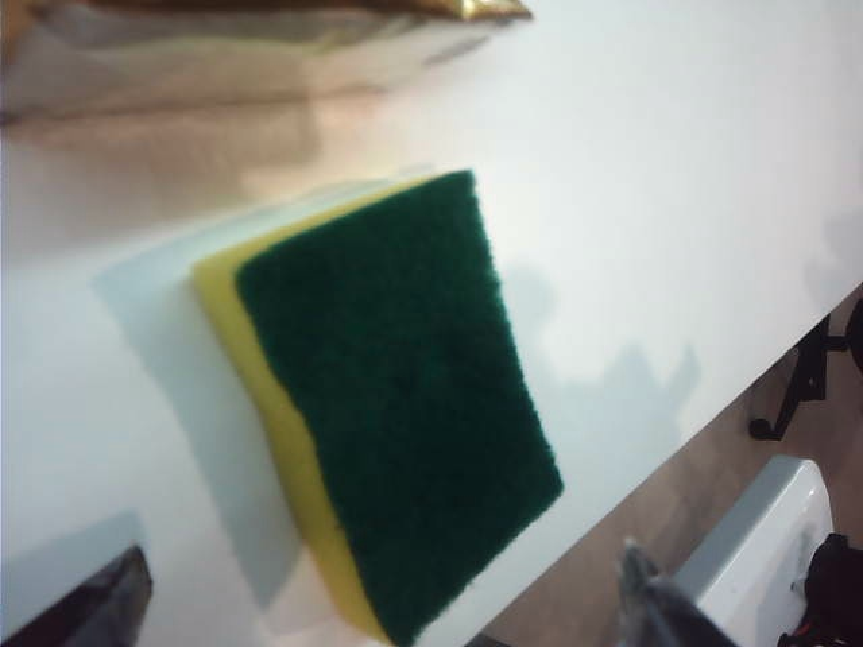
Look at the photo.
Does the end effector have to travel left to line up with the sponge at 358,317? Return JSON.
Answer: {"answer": true}
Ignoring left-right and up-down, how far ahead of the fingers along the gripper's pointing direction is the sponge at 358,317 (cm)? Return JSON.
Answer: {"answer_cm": 5.7}
